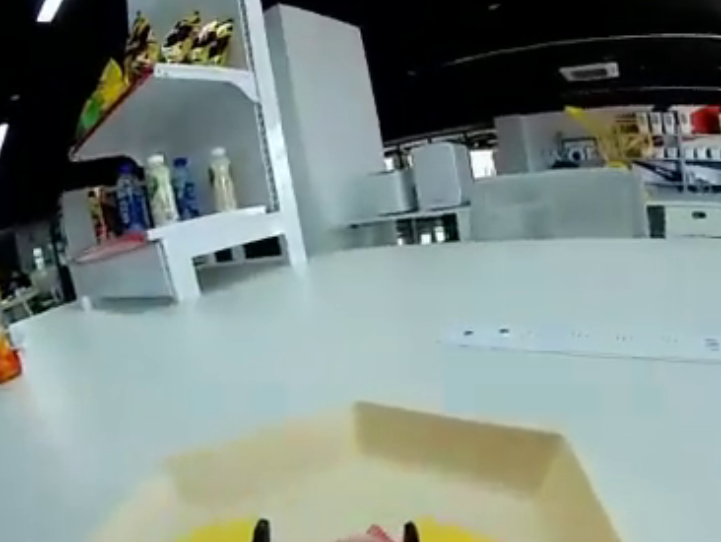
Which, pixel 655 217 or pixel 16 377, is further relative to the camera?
pixel 655 217

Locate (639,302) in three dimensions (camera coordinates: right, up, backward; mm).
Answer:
(307, -24, -382)

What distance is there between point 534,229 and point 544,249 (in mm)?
183

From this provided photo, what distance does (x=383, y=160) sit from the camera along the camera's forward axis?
346.6 cm

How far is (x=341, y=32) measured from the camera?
3.199 metres

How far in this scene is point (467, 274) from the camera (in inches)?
25.16

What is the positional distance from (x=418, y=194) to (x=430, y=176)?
139 mm

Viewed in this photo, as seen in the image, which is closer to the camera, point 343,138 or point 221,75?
point 221,75

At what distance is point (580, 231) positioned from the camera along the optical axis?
34.21 inches

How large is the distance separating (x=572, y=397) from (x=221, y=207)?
96.5 cm

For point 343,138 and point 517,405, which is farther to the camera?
point 343,138

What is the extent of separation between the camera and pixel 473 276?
2.032 feet

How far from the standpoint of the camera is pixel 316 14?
2.956 meters

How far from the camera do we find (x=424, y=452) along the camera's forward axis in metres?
0.184

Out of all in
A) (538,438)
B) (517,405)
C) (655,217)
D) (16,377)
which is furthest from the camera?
(655,217)

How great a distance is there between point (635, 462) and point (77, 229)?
6935 mm

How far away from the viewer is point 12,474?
0.213 meters

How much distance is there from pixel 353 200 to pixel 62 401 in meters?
2.832

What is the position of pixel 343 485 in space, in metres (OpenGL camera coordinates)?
(-0.007, -0.105, -0.185)

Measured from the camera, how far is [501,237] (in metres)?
0.978

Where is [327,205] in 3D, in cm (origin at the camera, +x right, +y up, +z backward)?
(-22.2, 45.6, -287.3)

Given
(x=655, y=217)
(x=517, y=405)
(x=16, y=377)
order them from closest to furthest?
(x=517, y=405)
(x=16, y=377)
(x=655, y=217)

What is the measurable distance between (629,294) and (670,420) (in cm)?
27.0
